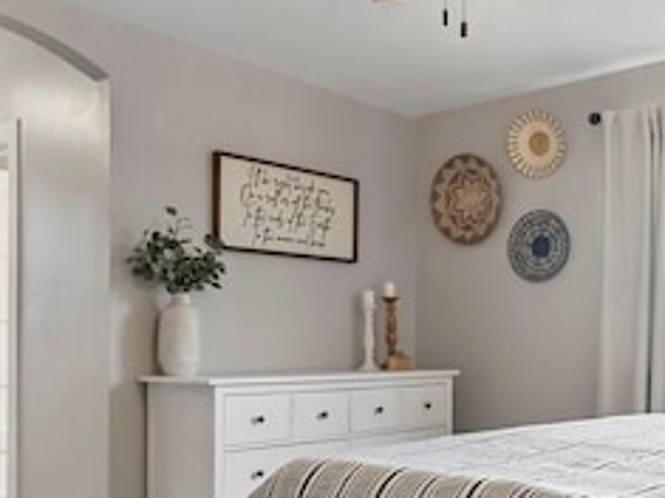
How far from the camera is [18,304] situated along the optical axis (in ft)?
13.6

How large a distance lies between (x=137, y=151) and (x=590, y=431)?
2338 mm

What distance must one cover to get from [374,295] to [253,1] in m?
1.71

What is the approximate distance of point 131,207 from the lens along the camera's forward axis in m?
3.74

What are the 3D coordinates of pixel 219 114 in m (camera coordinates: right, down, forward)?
(-0.49, -0.59, 4.09)

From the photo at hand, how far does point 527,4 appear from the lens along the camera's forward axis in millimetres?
3378

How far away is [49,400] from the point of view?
153 inches

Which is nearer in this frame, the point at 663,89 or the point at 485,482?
the point at 485,482

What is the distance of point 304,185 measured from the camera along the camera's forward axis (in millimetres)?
4344

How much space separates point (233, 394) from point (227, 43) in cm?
162

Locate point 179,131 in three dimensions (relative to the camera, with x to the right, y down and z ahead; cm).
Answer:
(-64, -49, 394)

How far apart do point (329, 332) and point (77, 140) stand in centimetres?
147

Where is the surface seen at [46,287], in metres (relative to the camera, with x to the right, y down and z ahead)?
(-1.24, 0.20, 4.00)

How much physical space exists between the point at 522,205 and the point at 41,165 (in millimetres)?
2313

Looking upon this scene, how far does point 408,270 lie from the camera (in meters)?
4.83

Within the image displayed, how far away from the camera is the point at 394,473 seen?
61.9 inches

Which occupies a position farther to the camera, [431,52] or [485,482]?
[431,52]

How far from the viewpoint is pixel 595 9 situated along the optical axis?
3.37 metres

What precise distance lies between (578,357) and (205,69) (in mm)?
2222

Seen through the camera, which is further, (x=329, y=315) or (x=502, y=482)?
(x=329, y=315)

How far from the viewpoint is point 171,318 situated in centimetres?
364
